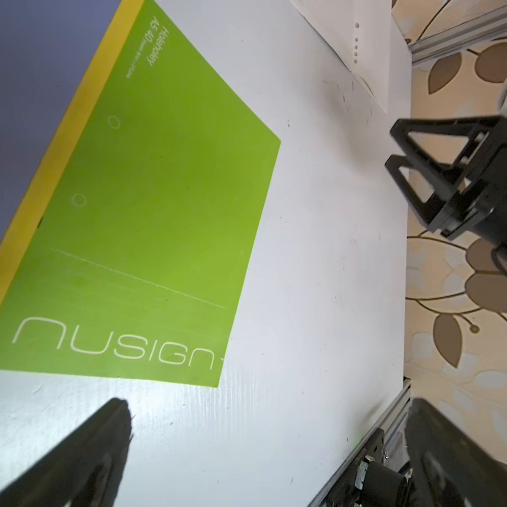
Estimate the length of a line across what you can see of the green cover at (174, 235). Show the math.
Real span ≈ 14.2 cm
Edge pixels: (59, 181), (246, 269)
Span in the image = √((246 − 59)² + (269 − 181)²) = 207 px
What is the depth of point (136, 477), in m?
0.18
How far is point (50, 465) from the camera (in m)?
0.07
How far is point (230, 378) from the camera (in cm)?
23.9
